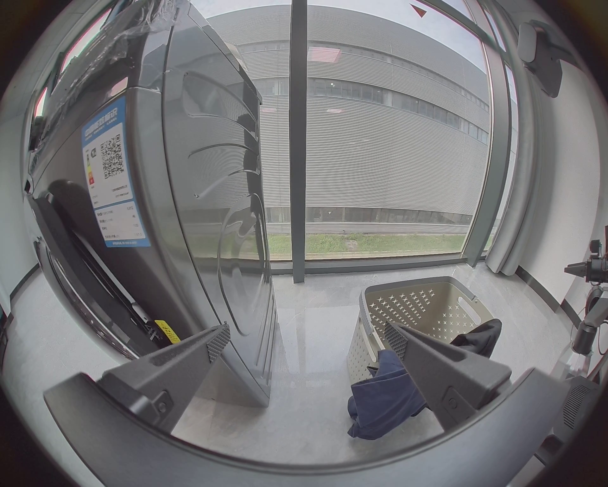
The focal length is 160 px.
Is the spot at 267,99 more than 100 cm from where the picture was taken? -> no
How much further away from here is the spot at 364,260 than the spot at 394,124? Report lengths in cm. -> 36.6
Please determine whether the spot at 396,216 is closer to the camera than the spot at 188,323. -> no
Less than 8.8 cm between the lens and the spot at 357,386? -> no
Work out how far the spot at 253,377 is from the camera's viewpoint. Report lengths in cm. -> 28.8
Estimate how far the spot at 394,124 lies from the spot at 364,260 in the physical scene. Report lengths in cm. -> 84.3
